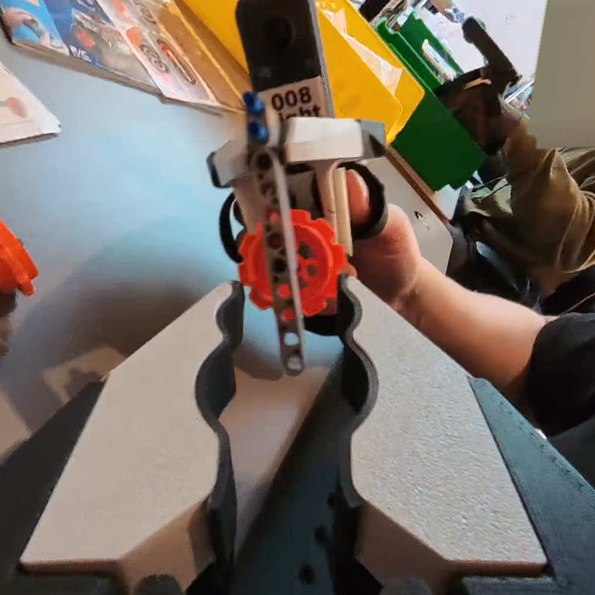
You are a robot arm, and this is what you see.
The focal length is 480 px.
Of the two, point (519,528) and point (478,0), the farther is point (478,0).
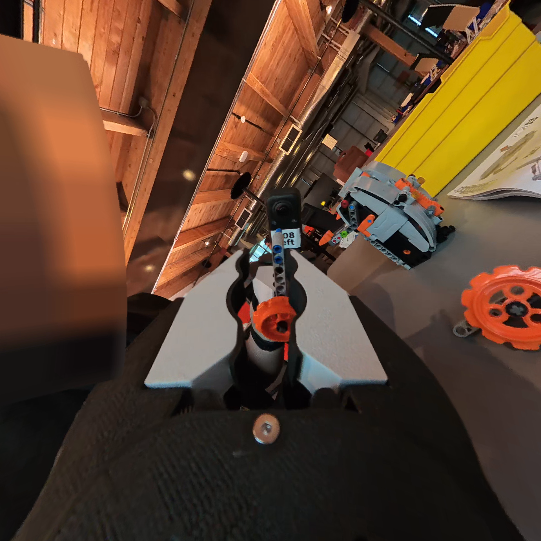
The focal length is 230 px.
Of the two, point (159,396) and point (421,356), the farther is point (421,356).
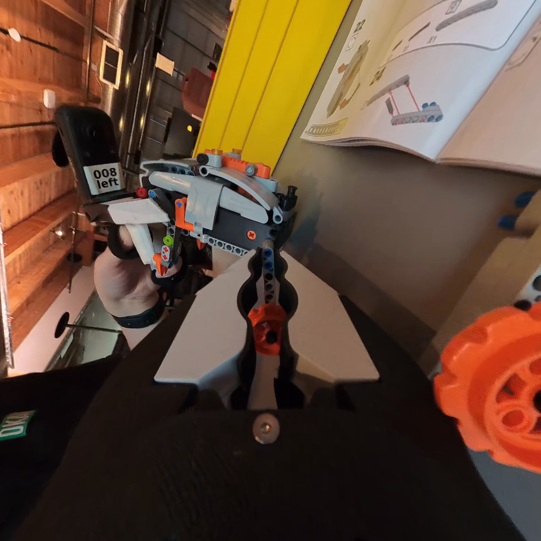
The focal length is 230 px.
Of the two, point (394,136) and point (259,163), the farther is point (259,163).
